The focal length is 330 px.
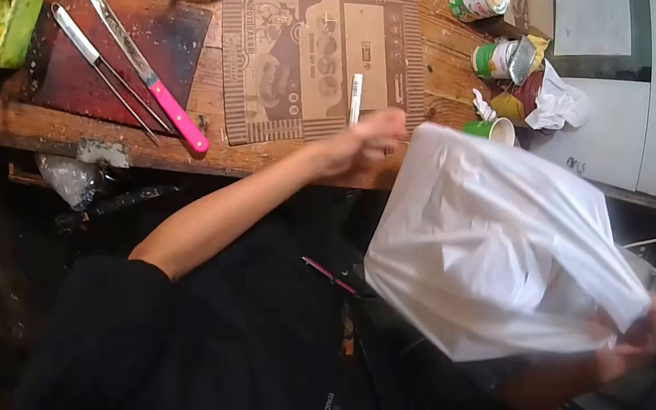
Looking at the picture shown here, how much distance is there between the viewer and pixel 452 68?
569 millimetres

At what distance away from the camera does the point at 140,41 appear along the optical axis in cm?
37.1

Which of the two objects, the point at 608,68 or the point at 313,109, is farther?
the point at 608,68

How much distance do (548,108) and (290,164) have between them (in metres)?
0.49

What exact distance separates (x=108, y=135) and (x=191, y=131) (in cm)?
14.1

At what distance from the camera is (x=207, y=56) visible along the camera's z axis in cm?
42.6

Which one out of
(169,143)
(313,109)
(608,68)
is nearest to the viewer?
(169,143)

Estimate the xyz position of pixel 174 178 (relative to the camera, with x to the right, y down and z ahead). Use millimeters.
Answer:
(-270, -40, 538)

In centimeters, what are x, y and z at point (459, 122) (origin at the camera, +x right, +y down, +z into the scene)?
(25.6, -15.7, 59.6)

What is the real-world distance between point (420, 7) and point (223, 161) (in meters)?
0.44

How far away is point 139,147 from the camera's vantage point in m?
0.43

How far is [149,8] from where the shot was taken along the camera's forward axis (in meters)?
0.36

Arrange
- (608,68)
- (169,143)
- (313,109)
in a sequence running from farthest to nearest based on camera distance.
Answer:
(608,68) → (313,109) → (169,143)

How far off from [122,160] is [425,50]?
0.55 m

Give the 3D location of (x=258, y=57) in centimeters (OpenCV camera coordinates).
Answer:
(-10.8, -21.7, 45.3)

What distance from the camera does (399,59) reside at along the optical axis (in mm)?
528

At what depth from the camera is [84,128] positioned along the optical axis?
391 millimetres

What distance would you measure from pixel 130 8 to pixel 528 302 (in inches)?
22.65

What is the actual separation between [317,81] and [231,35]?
15.4 cm

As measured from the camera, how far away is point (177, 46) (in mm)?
396

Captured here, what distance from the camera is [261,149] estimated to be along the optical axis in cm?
49.5
